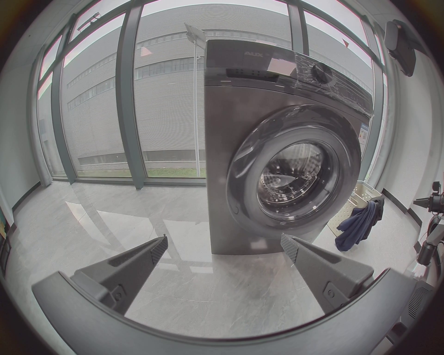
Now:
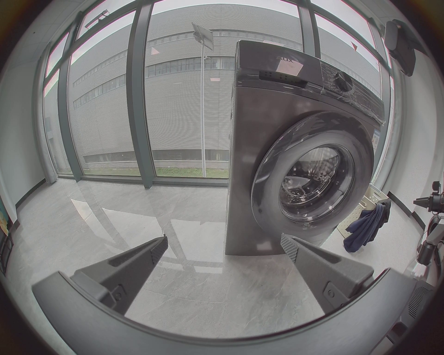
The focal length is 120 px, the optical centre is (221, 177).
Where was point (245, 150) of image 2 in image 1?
[218, 148]
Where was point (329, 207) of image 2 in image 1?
[313, 207]
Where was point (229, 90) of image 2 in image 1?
hidden
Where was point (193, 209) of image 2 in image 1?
[182, 209]
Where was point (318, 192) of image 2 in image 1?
[302, 191]
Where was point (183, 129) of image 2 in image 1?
[172, 129]
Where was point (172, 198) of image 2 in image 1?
[163, 198]
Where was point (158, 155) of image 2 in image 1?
[149, 156]
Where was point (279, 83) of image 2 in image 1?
[249, 78]
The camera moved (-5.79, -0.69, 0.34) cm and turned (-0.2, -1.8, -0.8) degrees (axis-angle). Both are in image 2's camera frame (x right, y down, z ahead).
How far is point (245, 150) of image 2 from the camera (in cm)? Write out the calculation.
Match in image 1: (218, 148)
Lens distortion: small
With the camera's turn undone = (218, 148) rotated by (0.2, 1.8, 0.8) degrees = (222, 148)
Disparity in x = 222 - 245 = -23 px
Pixels from centre = 222 - 221 = 1 px
Depth = (focal length * move right - pixels from centre * move ahead) / disparity = (120 * (-5.79) - 1 * 0.34) / (-23) = (-694.8 - 0.34) / (-23) = -695.14 / (-23) = 30.2 cm
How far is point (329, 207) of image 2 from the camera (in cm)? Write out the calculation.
Match in image 1: (313, 207)
Lens distortion: too large to triangulate
Estimated depth ~ 37.2 cm
